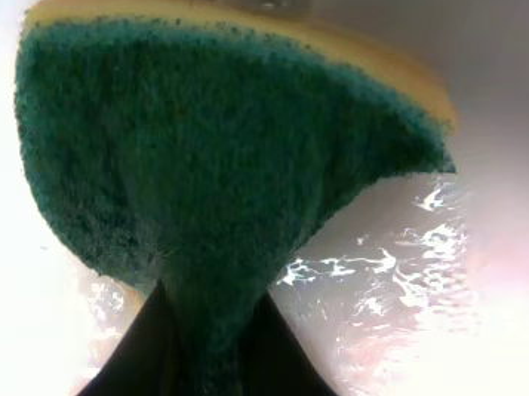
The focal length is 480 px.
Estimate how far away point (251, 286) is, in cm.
7.4
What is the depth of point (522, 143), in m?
0.084
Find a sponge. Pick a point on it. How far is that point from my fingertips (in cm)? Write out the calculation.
Where the fingertips would meet: at (203, 302), depth ≈ 9.5 cm
Sponge: at (206, 146), depth ≈ 7.1 cm
Ahead = object depth - fingertip depth = 7.1 - 9.5 = -2.4 cm
Right of the fingertips ≈ 0.1 cm
Down from the fingertips ≈ -3.2 cm
Distance = sqrt(ahead^2 + right^2 + down^2) = sqrt((-2.4)^2 + 0.1^2 + (-3.2)^2) = 4.0 cm
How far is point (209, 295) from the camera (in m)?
0.074
